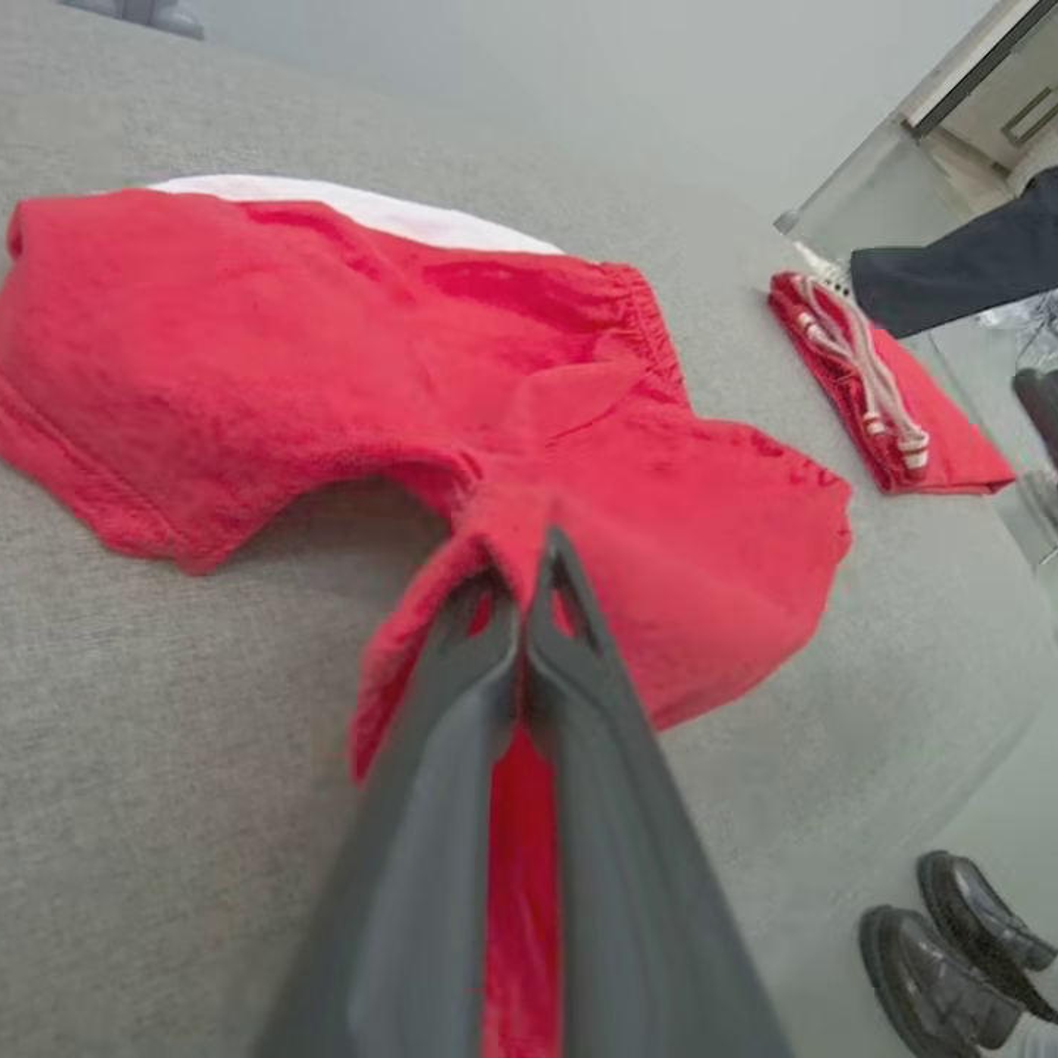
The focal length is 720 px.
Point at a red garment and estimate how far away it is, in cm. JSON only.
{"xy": [900, 406], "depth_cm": 45.2}
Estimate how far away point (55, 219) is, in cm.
18.6
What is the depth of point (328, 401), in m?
0.182
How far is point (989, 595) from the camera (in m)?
0.458
